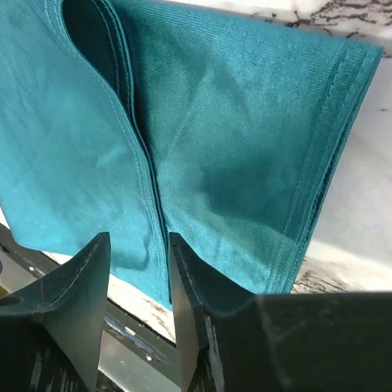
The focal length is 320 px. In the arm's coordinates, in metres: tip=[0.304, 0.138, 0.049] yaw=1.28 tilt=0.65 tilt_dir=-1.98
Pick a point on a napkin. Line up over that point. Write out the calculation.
Napkin: pixel (231, 123)
Spot straight below the gripper: (180, 196)
Error right in the image ≈ 0.021 m
Error up in the image ≈ 0.053 m
Image right, in the arm's axes = (cos(yaw), sin(yaw)) = (cos(1.28), sin(1.28)) = (0.287, 0.958)
Image up, in the arm's axes = (-sin(yaw), cos(yaw)) = (-0.958, 0.287)
Move = error right * image right + error up * image up = 0.021 * (0.287, 0.958) + 0.053 * (-0.958, 0.287) = (-0.045, 0.035) m
Goal = tip + move = (0.304, 0.138) + (-0.045, 0.035) = (0.259, 0.173) m
Length of the move = sqrt((-0.045)^2 + 0.035^2) = 0.057 m
Already lined up (within 0.02 m)? 0.057 >= 0.02, so no
